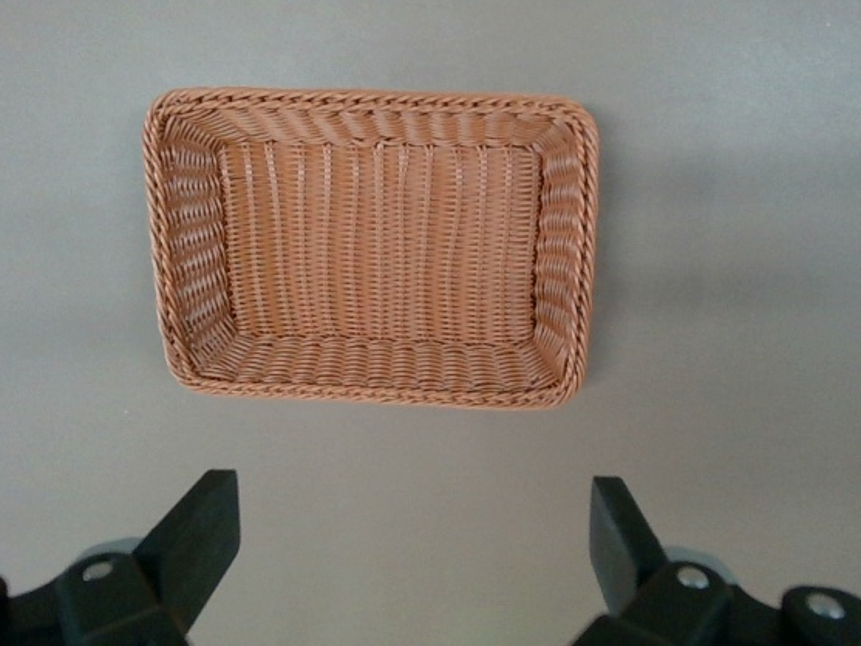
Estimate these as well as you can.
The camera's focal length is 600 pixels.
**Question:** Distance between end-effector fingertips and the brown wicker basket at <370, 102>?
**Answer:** 34.6 centimetres

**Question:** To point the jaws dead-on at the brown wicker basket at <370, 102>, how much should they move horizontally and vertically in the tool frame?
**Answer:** left 5.2 centimetres and up 17.0 centimetres

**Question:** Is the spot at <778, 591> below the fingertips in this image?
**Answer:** yes

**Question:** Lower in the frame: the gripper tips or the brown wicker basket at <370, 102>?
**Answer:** the gripper tips

